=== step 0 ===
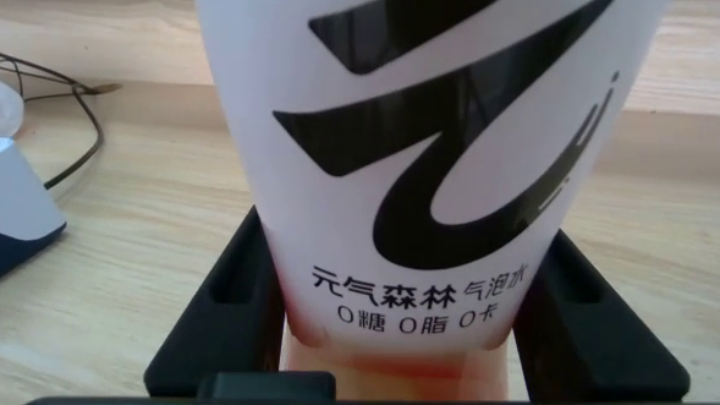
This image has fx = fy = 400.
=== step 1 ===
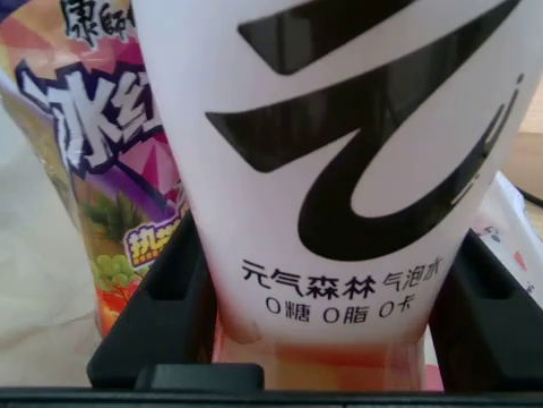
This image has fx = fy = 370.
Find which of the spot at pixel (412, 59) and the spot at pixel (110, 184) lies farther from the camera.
the spot at pixel (110, 184)
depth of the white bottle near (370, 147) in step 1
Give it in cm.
5 centimeters
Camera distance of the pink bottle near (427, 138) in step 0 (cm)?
5 centimeters
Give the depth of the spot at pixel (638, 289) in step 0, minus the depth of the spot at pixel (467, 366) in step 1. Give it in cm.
13 centimeters
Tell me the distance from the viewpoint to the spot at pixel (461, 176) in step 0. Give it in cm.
6 centimeters
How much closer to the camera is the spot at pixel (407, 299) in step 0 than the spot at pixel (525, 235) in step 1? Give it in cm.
7 centimeters
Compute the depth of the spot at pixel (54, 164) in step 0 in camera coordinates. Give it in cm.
36 centimeters
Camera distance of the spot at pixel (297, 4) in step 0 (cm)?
4 centimeters
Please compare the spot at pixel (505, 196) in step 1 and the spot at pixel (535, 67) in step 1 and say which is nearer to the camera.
the spot at pixel (535, 67) in step 1
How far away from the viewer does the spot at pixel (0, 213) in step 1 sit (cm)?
17 centimeters
